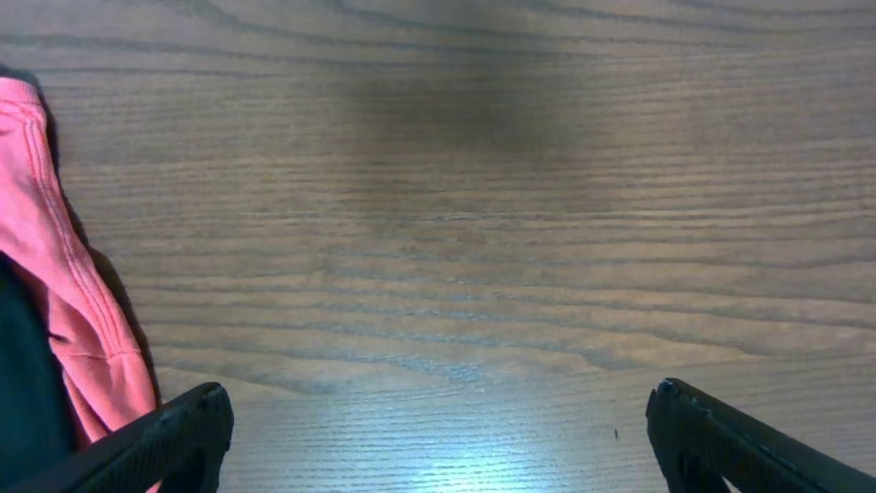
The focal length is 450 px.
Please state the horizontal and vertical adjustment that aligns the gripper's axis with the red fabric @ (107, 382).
0.181 m left / 0.099 m down

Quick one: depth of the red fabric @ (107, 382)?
0.239 m

